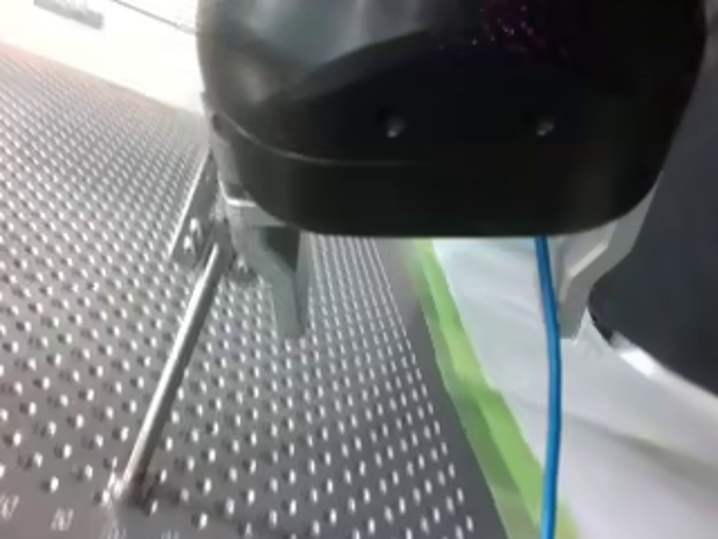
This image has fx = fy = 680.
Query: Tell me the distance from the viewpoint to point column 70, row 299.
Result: 38.4 cm
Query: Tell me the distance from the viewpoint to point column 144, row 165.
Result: 62.5 cm
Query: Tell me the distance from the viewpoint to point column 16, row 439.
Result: 27.9 cm
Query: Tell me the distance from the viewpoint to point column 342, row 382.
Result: 43.1 cm
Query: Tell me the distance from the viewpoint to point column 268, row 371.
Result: 40.1 cm
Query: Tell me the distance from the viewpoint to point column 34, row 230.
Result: 43.7 cm
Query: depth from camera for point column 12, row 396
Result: 30.0 cm
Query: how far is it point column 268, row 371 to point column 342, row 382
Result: 5.3 cm
